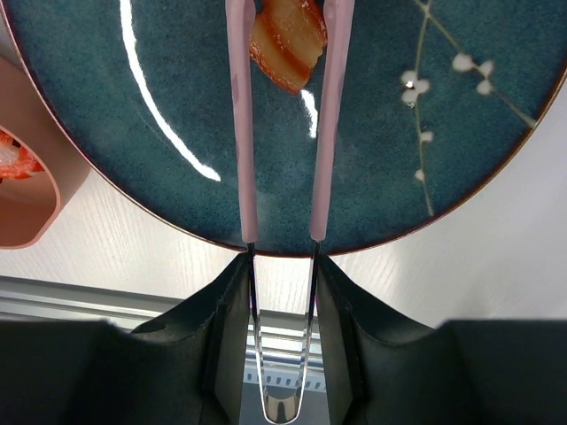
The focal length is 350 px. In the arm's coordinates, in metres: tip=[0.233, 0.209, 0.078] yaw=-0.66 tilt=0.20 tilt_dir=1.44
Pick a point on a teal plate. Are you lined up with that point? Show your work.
Teal plate: pixel (128, 73)
Spot straight below the gripper: (294, 184)
Gap right in the image ~ -0.075 m
Gap up in the image ~ 0.061 m
Image right, in the arm's axes = (cos(yaw), sin(yaw)) = (cos(-0.66), sin(-0.66)) = (0.790, -0.613)
Image up, in the arm's axes = (-sin(yaw), cos(yaw)) = (0.613, 0.790)
Move = gap right * image right + gap up * image up = -0.075 * (0.790, -0.613) + 0.061 * (0.613, 0.790) = (-0.022, 0.094) m
New position = tip + move = (0.233, 0.209) + (-0.022, 0.094) = (0.211, 0.303) m
Distance to move = sqrt((-0.022)**2 + 0.094**2) = 0.097 m
Lined up (within 0.02 m)? 0.097 >= 0.02, so no
